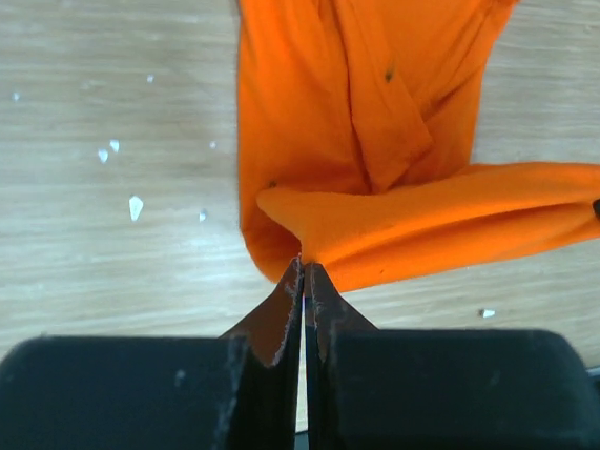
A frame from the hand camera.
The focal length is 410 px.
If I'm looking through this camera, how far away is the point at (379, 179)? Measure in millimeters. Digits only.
324
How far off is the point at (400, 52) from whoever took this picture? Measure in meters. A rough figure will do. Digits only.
0.31
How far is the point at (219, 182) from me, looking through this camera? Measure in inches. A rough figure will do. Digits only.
12
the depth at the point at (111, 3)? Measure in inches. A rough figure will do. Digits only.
10
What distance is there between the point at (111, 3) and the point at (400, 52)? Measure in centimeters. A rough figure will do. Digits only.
20
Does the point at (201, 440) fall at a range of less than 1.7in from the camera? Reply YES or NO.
YES.
